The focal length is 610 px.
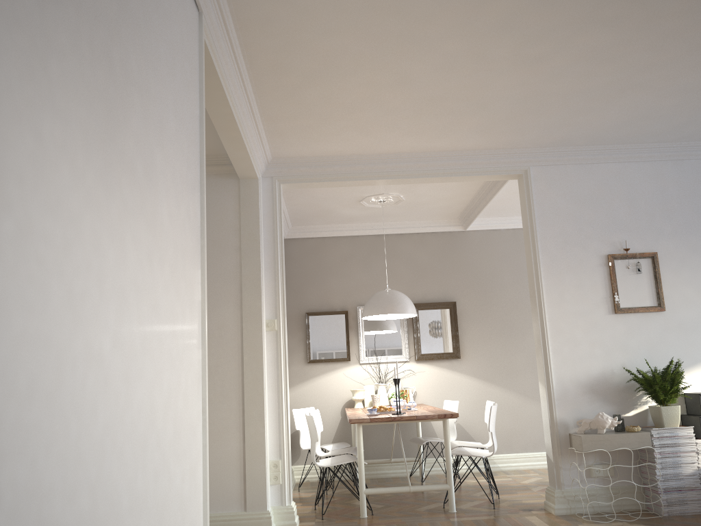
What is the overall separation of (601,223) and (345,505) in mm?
3144

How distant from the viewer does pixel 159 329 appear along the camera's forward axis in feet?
6.05

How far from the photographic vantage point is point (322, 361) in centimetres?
667

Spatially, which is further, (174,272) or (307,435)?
(307,435)

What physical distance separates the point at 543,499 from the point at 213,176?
12.2 ft

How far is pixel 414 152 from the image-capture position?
15.7ft

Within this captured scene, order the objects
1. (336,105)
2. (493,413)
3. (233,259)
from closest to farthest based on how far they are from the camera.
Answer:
(336,105) < (233,259) < (493,413)

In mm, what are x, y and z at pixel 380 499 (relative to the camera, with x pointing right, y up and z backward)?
(267, -1987, -5315)

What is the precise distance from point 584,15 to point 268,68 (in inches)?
66.3

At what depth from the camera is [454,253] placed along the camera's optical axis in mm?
6954

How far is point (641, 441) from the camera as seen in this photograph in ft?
13.9

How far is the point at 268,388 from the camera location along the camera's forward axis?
4.55 meters

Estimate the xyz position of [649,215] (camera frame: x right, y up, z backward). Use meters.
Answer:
(2.40, 0.46, -4.86)

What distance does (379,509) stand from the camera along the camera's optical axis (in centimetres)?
493

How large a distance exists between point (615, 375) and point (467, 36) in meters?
2.85

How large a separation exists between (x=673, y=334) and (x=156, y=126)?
4281mm

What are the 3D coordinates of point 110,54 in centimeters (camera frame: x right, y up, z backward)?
(-60, 55, -153)

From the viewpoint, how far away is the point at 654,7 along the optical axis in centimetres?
301

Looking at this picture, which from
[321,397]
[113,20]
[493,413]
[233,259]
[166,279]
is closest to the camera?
[113,20]

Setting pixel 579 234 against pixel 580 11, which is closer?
pixel 580 11

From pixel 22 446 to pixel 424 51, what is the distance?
2.90 m

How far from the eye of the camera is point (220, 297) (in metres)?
4.54

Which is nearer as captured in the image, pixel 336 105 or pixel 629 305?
pixel 336 105
